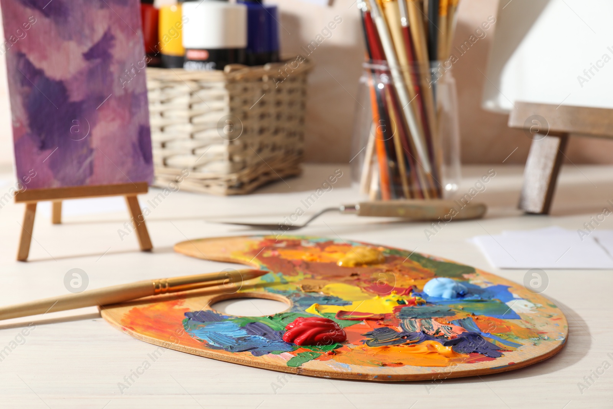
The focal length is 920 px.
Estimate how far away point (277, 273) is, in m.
0.698
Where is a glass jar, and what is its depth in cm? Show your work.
Location: (406, 133)
Edges: (406, 68), (407, 198)
Size in the image = √((407 − 406)² + (198 − 68)²) = 130 px
Real size ≈ 12.3 cm
Depth = focal length × real size / size in the image = 920 × 12.3 / 130 = 87.0 cm
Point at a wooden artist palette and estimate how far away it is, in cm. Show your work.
Location: (359, 309)
Edges: (109, 306), (565, 328)
Size in the image = √((565 − 109)² + (328 − 306)²) = 457 px
Real size ≈ 31.2 cm
Depth = focal length × real size / size in the image = 920 × 31.2 / 457 = 62.8 cm
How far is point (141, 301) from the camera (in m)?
0.648
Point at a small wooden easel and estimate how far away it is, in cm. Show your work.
Location: (79, 194)
Edges: (24, 212), (137, 204)
Size in the image = √((137 − 24)² + (212 − 204)²) = 113 px
Real size ≈ 9.1 cm
Depth = focal length × real size / size in the image = 920 × 9.1 / 113 = 74.1 cm
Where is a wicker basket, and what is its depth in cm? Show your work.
Location: (228, 125)
Edges: (152, 137), (304, 113)
Size in the image = √((304 − 152)² + (137 − 113)²) = 154 px
Real size ≈ 15.3 cm
Depth = focal length × real size / size in the image = 920 × 15.3 / 154 = 91.4 cm
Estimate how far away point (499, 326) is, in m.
0.620
